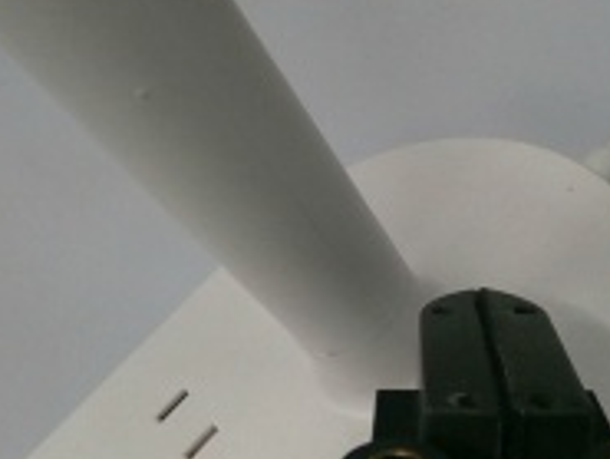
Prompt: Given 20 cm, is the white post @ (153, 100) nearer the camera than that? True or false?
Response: True

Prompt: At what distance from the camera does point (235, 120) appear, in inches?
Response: 3.3 in or so.

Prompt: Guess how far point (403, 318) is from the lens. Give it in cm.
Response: It's 9.9 cm away.

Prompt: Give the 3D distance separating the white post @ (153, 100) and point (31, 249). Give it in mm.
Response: Somewhere around 204 mm.

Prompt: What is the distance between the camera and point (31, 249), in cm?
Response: Roughly 26.7 cm.

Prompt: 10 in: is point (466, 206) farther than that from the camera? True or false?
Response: False

